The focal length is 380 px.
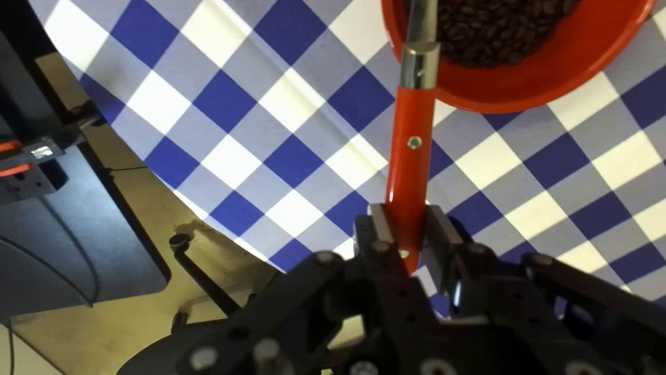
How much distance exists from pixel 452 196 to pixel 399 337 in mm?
309

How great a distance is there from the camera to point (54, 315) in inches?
70.92

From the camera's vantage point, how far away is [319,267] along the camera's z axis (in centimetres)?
11.4

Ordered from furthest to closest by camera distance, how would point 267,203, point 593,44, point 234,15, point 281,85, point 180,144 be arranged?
point 267,203 → point 180,144 → point 281,85 → point 234,15 → point 593,44

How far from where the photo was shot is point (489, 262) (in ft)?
0.40

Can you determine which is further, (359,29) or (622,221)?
(622,221)

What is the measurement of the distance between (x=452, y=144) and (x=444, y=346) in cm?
28.9

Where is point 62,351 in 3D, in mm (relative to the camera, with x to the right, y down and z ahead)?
(-1385, 841, 1962)

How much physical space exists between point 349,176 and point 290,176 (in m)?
0.06

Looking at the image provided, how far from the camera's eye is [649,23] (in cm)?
28.3

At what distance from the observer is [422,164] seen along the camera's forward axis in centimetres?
15.0

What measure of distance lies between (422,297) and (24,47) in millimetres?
399

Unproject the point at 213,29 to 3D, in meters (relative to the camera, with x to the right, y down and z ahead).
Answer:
(-0.095, -0.126, 0.305)

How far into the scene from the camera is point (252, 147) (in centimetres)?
36.0

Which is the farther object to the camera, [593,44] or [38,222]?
[38,222]

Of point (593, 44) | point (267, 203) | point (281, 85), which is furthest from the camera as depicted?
point (267, 203)

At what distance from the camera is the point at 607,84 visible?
307 millimetres

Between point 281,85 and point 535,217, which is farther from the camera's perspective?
point 535,217

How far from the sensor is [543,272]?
11.7 cm

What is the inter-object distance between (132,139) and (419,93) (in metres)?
0.31

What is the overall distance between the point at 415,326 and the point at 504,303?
0.03 meters

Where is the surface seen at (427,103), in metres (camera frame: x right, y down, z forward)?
(0.035, -0.031, 0.142)

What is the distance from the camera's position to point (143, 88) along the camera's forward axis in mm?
333
